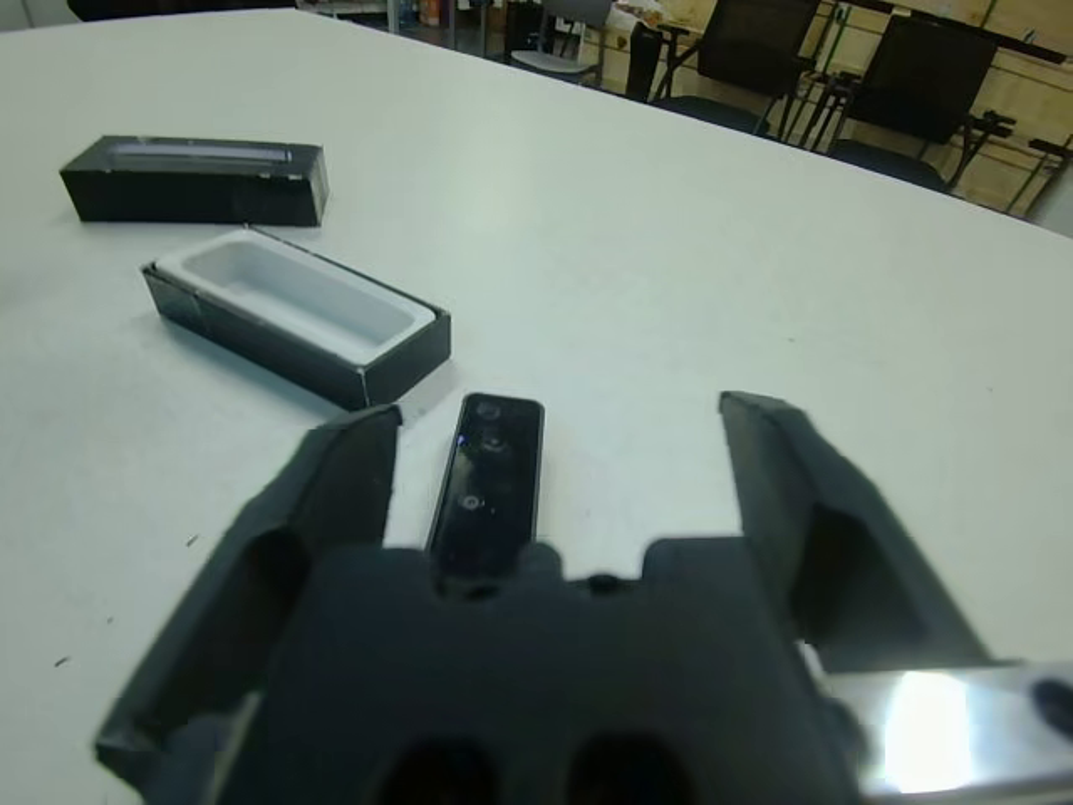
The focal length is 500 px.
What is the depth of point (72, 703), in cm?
10.1
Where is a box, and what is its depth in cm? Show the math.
Position in the image: (269, 342)
Edge pixels: (167, 254), (428, 374)
Apparent size = sqrt((428 - 167)^2 + (374 - 254)^2) = 287 px
Real size: about 10.7 cm
Depth = focal length * real size / apparent size = 500 * 10.7 / 287 = 18.6 cm
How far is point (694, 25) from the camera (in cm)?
239.9
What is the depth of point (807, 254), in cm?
33.5
